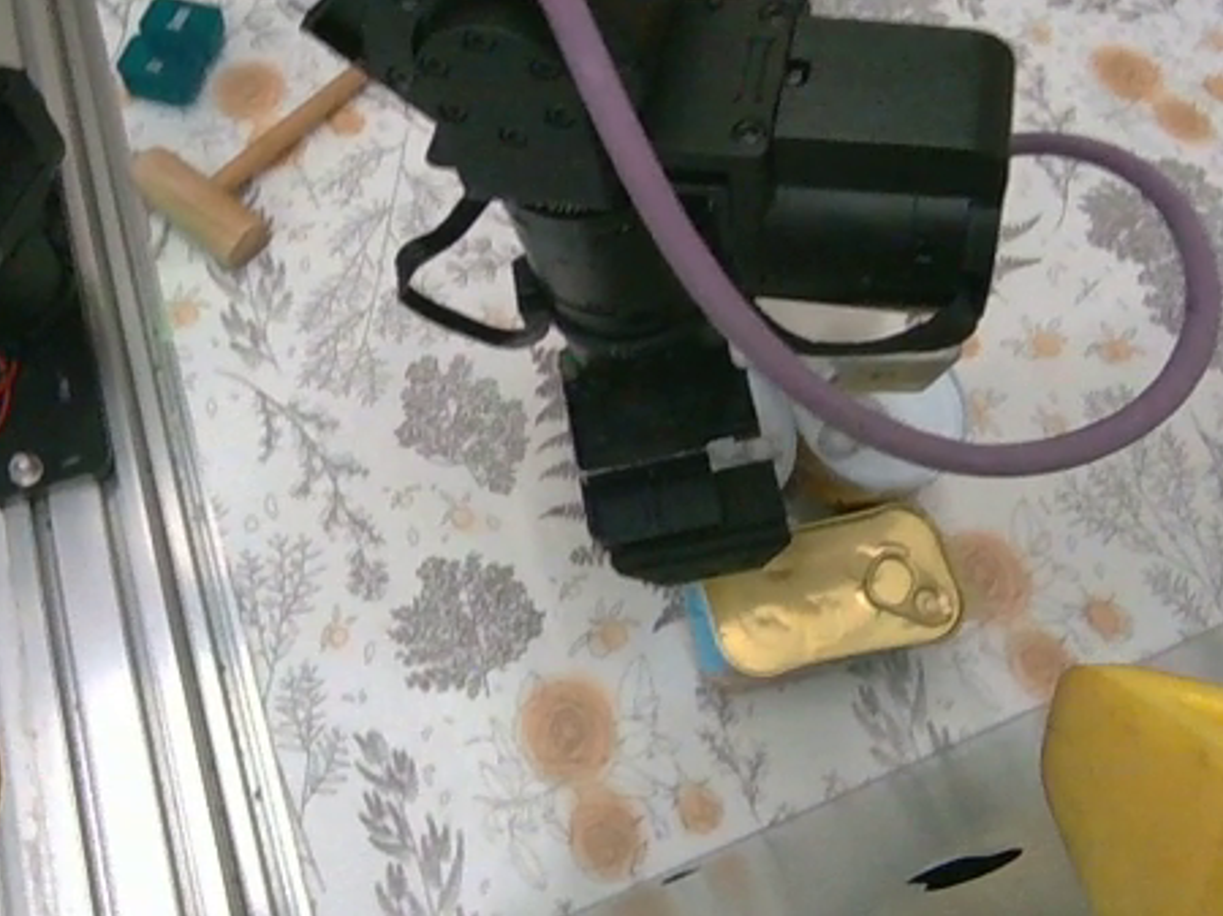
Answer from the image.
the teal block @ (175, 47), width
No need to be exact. The teal block @ (175, 47) is roughly 43 mm across.
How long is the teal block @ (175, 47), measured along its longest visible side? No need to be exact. At its longest, the teal block @ (175, 47) measures roughly 60 mm.
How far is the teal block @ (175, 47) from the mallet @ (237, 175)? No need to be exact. The vector from the teal block @ (175, 47) to the mallet @ (237, 175) has a length of 84 mm.
